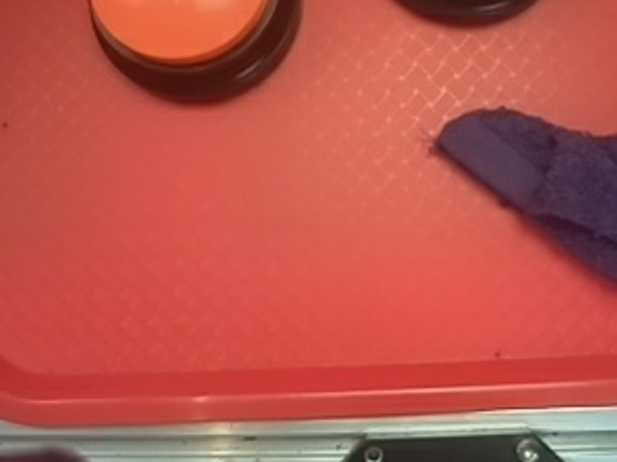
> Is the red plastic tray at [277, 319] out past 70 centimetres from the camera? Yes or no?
No
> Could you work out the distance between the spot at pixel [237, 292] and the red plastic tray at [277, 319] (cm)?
Approx. 2.0 centimetres
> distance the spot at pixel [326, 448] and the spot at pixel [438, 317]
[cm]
Approx. 6.9 centimetres
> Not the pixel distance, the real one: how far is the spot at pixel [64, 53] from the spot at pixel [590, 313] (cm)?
Approx. 24.0 centimetres
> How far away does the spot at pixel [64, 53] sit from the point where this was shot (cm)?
Approx. 29.9 centimetres
